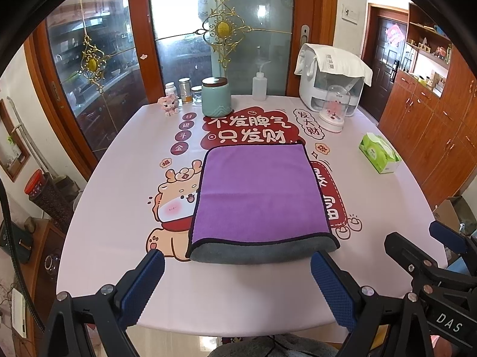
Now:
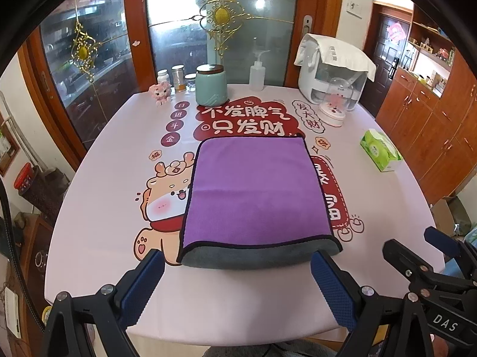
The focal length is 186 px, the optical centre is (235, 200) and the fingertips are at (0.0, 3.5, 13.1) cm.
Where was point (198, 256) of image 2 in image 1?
[206, 252]
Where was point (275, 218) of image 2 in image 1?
[277, 217]
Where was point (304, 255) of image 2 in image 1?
[304, 250]
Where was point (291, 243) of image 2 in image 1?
[292, 240]
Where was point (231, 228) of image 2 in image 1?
[238, 226]
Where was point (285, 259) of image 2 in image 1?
[287, 254]
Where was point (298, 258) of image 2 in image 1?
[299, 253]
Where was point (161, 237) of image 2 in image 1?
[171, 236]
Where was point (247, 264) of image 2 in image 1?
[252, 259]
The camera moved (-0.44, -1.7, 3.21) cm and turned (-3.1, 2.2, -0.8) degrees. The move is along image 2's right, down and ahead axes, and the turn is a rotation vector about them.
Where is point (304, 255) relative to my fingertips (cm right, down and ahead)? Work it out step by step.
In image 1: (304, 250)
Lens distortion: small
With the camera's turn undone = (304, 250) rotated by (3.1, -2.2, 0.8) degrees = (295, 240)
Parallax in y = 240 - 255 = -15 px
Pixels from centre = 240 - 200 = 40 px
Depth = (focal length × move down - pixels from centre × move ahead) / parallax = (186 × (-1.7) - 40 × 3.21) / (-15) = (-316.2 - 128.4) / (-15) = -444.6 / (-15) = 29.6 cm
Right of the camera ≈ 12.0 cm
Down from the camera ≈ 9.6 cm
Offset = (right, down, depth) - fingertips = (12.0, 9.6, 29.6) - (0.0, 3.5, 13.1) = (12.0, 6.1, 16.5) cm
Between the fingers? no
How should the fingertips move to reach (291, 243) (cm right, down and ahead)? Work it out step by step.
In image 1: (292, 240)
Lens distortion: small
With the camera's turn undone = (292, 240) rotated by (3.1, -2.2, 0.8) degrees = (283, 230)
Parallax in y = 230 - 243 = -13 px
Pixels from centre = 230 - 200 = 30 px
Depth = (focal length × move down - pixels from centre × move ahead) / parallax = (186 × (-1.7) - 30 × 3.21) / (-13) = (-316.2 - 96.3) / (-13) = -412.5 / (-13) = 31.7 cm
Right of the camera ≈ 10.0 cm
Down from the camera ≈ 7.7 cm
Offset = (right, down, depth) - fingertips = (10.0, 7.7, 31.7) - (0.0, 3.5, 13.1) = (10.0, 4.2, 18.6) cm
Between the fingers? no
